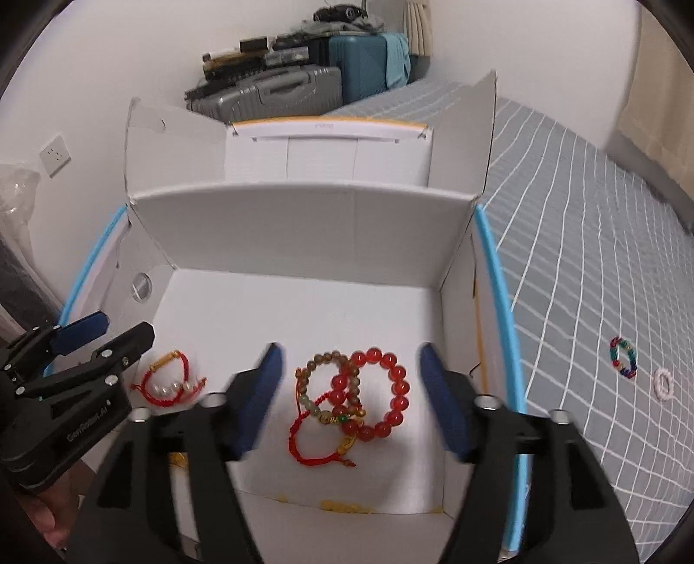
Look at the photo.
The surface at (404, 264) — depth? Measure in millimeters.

Roughly 248 millimeters from the viewpoint.

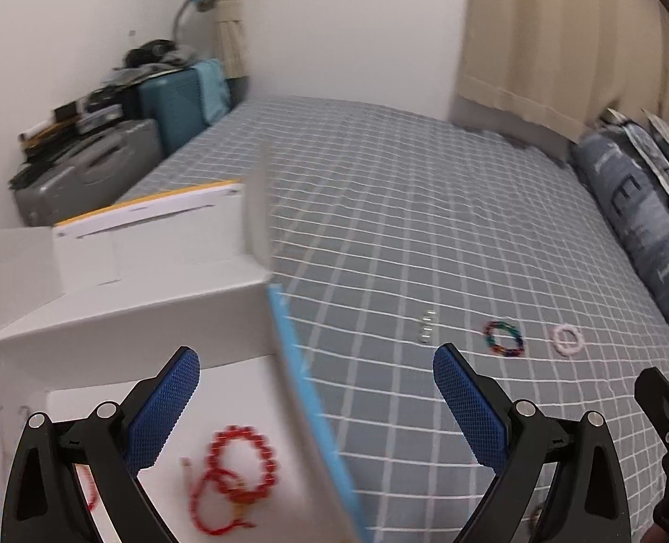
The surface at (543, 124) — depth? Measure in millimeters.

Roughly 773 millimeters from the viewpoint.

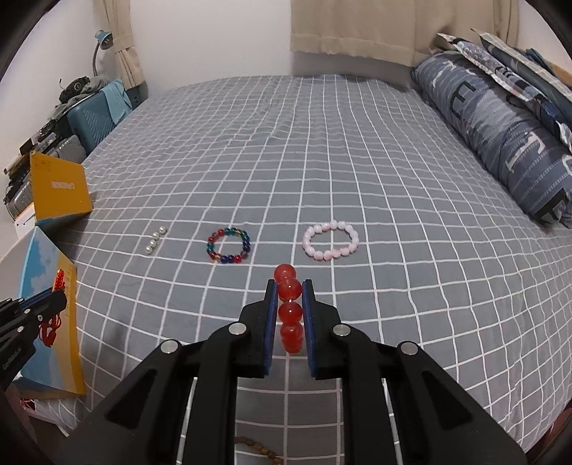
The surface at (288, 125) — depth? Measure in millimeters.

Roughly 577 millimeters from the viewpoint.

